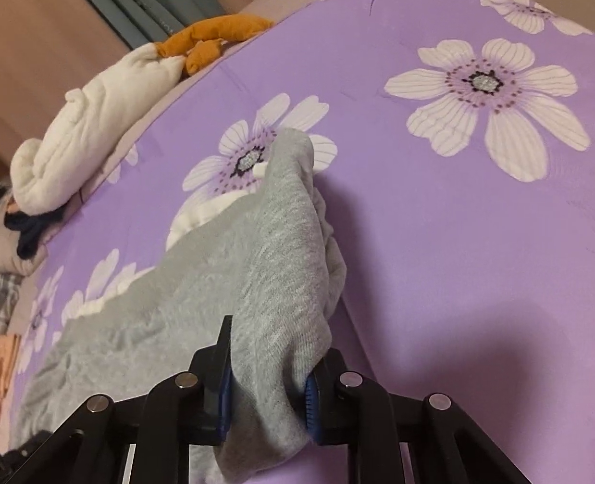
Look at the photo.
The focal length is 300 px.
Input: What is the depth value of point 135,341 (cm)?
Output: 21.2 cm
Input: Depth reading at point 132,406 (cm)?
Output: 6.3 cm
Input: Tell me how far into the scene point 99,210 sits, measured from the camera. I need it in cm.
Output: 54.4 cm
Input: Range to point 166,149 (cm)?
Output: 49.8 cm
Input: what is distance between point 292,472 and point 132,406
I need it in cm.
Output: 11.4 cm
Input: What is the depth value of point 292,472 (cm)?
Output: 12.9 cm
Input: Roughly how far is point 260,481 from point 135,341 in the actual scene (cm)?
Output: 15.3 cm
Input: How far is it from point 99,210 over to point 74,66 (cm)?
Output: 97.3 cm
